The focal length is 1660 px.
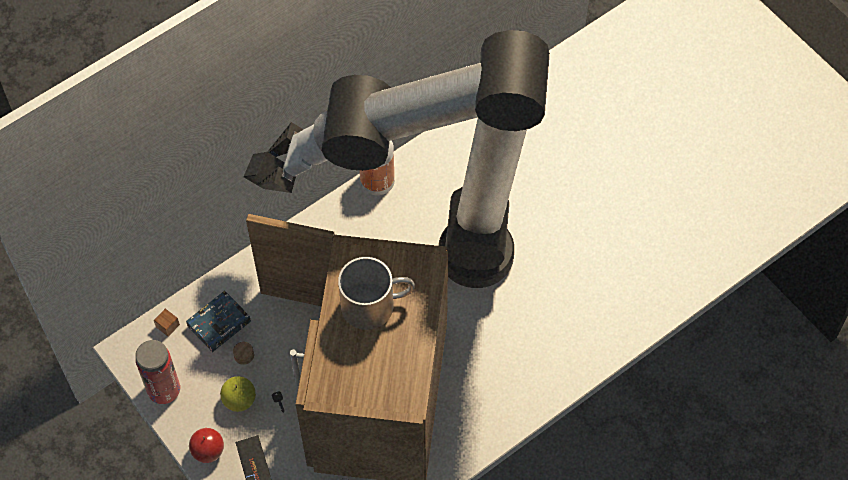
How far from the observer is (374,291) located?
277.8cm

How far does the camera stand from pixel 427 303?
9.091 ft

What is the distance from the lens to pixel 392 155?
10.207 feet

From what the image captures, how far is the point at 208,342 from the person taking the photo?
3020 mm

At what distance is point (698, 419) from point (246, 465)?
4.900 ft

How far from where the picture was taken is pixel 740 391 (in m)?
3.933

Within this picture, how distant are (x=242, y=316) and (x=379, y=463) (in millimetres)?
405

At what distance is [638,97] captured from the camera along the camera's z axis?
3302 mm

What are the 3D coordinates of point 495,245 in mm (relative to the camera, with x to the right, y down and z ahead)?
(128, 10, 2975)

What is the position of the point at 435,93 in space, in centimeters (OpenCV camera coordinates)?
(1.8, -23.2, 263.1)

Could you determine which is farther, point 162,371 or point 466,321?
point 466,321

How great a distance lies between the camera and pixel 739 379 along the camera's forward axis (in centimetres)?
394.8

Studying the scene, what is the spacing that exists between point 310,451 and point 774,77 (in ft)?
4.009

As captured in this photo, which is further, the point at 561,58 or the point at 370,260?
the point at 561,58

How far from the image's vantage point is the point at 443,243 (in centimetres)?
310.5

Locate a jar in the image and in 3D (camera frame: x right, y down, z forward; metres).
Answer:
(157, 372), at (-0.461, 0.229, 2.871)

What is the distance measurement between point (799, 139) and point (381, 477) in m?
1.073

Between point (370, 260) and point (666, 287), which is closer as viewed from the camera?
point (370, 260)

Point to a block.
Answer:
[261,166]
